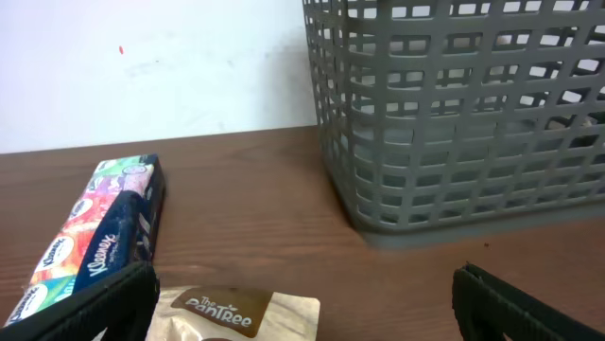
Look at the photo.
* **the beige Pantree pouch along-axis offset from the fingertips:** 9.7 centimeters
* **the beige Pantree pouch left or right of hand:** left
* **the Kleenex tissue pack lateral side vs the fingertips:** left
* **jaw tips to the Kleenex tissue pack forward along the tool axis:** 15.1 centimeters
